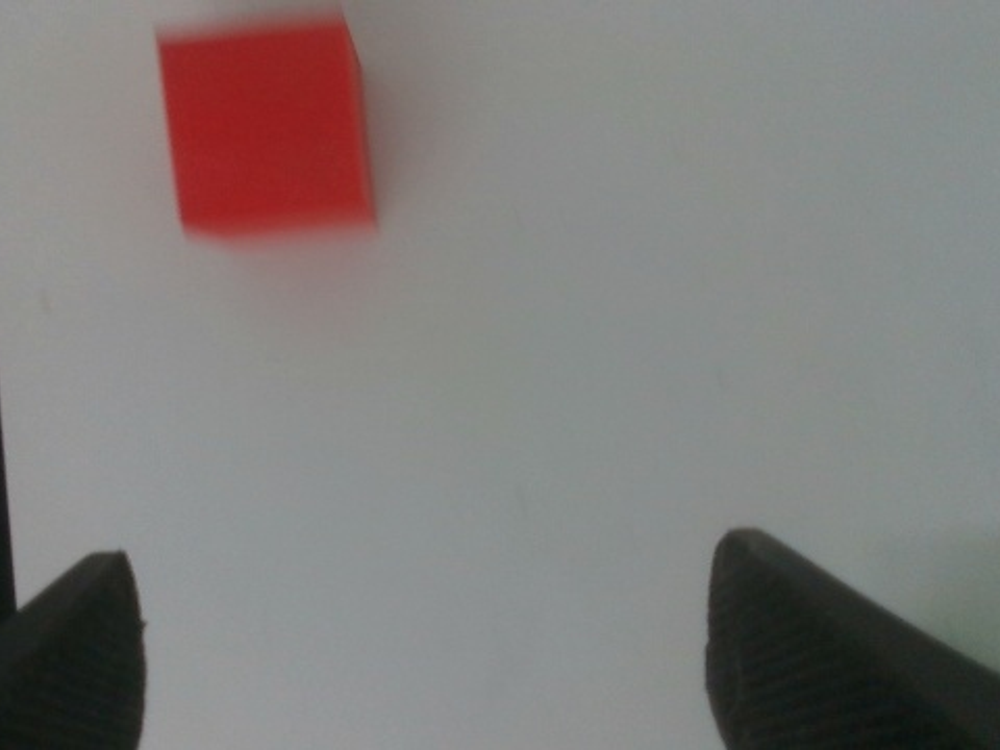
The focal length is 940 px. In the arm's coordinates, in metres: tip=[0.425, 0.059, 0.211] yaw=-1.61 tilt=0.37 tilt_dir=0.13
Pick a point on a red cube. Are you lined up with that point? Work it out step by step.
Red cube: pixel (263, 82)
Where the gripper would land: (460, 458)
Error right in the picture: about -0.045 m
Error up in the picture: about 0.105 m
Picture right, in the arm's axes = (cos(yaw), sin(yaw)) = (cos(-1.61), sin(-1.61)) = (-0.039, -0.999)
Picture up, in the arm's axes = (-sin(yaw), cos(yaw)) = (0.999, -0.039)
Move = error right * picture right + error up * picture up = -0.045 * (-0.039, -0.999) + 0.105 * (0.999, -0.039) = (0.107, 0.041) m
Target = tip + move = (0.425, 0.059) + (0.107, 0.041) = (0.532, 0.100) m
Distance to move = sqrt(0.107^2 + 0.041^2) = 0.115 m
Lined up (within 0.02 m)? 0.115 >= 0.02, so no
